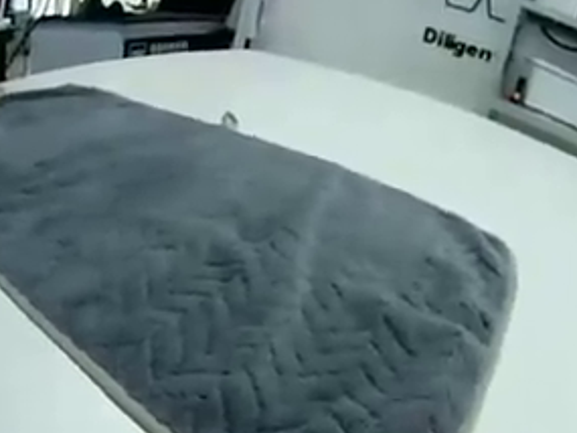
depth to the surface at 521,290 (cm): 30.7
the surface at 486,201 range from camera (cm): 46.5
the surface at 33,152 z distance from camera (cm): 38.5
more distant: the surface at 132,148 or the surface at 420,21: surface at 420,21
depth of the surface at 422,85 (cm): 264.5
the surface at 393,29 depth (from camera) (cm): 259.2
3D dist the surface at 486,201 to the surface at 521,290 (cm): 18.1
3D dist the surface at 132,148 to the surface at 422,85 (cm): 258.0
